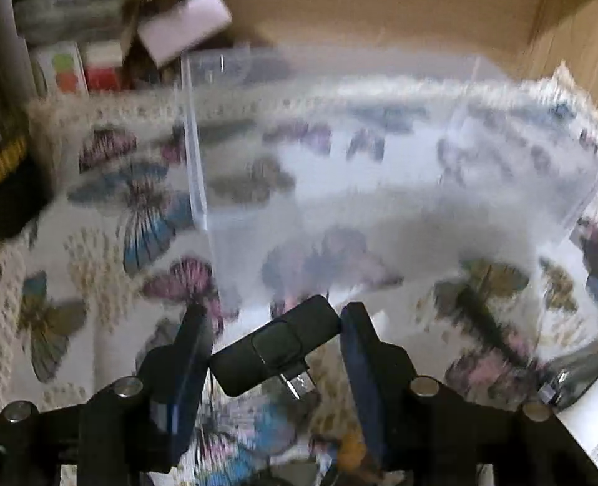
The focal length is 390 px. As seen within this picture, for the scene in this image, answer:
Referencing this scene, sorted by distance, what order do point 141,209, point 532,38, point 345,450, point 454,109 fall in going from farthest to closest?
1. point 532,38
2. point 454,109
3. point 141,209
4. point 345,450

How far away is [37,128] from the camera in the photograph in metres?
0.222

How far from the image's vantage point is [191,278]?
0.203 m

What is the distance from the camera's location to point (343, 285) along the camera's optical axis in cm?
20.5

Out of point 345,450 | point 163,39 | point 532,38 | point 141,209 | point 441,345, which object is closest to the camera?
point 345,450

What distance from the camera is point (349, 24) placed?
14.33 inches

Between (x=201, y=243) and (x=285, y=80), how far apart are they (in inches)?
5.70

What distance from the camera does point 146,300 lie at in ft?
0.628

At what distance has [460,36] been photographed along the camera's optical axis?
40.4cm

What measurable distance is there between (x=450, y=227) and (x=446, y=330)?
2.26 inches

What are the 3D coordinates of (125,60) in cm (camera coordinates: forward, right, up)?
(24.4, -12.9, 13.6)

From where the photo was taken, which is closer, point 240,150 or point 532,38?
point 240,150

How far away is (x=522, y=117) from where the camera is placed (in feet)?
0.845

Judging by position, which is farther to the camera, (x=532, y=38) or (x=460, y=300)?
(x=532, y=38)

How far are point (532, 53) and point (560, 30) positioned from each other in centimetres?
6.5

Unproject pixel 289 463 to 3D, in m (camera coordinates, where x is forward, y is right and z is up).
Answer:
(0.148, -0.003, -0.097)

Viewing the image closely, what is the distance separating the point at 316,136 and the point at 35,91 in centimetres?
22.1

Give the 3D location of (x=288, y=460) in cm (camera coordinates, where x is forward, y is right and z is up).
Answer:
(15.0, -0.4, -9.6)

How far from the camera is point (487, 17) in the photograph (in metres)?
0.388

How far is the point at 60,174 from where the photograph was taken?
24.8cm

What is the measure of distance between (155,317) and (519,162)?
0.296m

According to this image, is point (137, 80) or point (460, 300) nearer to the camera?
point (460, 300)

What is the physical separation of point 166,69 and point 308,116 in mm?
127
